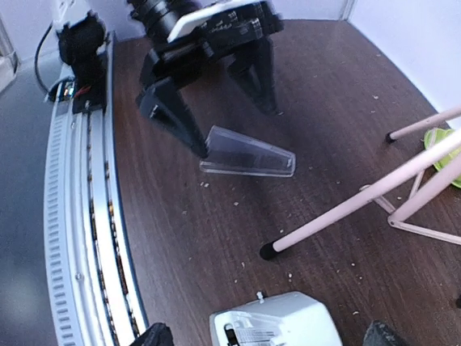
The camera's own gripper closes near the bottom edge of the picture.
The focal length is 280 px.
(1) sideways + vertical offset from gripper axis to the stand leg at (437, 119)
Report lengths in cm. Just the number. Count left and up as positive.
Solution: [-22.5, 5.4]
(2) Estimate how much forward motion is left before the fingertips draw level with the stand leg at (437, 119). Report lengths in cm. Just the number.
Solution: 25.0
